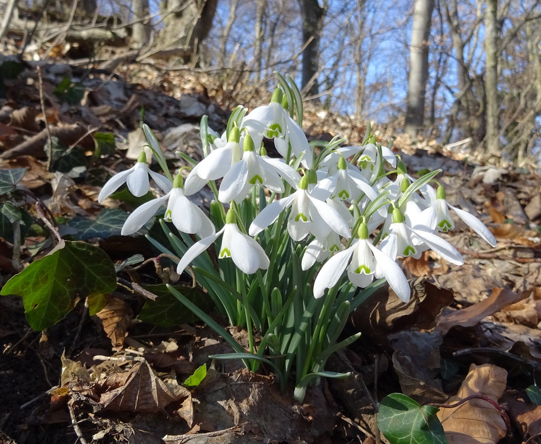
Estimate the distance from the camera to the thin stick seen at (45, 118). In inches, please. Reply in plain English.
The range from the camera to the thin stick seen at (45, 118) is 15.2 inches.
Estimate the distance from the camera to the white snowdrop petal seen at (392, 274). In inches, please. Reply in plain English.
The range from the camera to the white snowdrop petal seen at (392, 274) is 8.0 inches.
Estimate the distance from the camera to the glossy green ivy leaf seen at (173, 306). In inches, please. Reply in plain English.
The range from the camera to the glossy green ivy leaf seen at (173, 306) is 10.7 inches.
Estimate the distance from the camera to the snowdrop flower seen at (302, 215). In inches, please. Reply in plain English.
The range from the camera to the snowdrop flower seen at (302, 215) is 8.5 inches.
